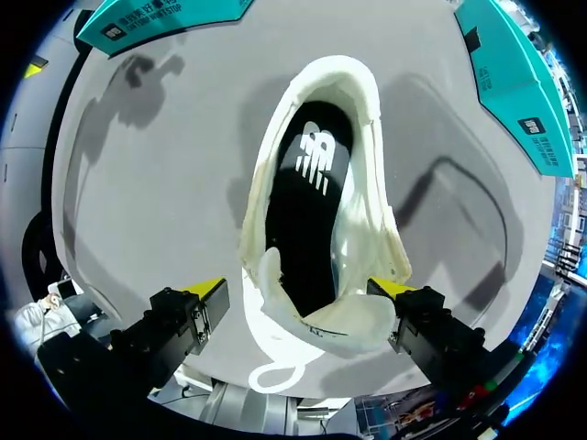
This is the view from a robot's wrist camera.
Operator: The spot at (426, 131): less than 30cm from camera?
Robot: yes
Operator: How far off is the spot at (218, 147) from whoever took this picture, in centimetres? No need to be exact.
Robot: 20cm
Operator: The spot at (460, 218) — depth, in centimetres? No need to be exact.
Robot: 20cm
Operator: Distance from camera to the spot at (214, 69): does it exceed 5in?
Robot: yes
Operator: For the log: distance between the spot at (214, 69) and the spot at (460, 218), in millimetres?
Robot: 387mm
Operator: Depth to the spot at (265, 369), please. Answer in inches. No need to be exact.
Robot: 9in
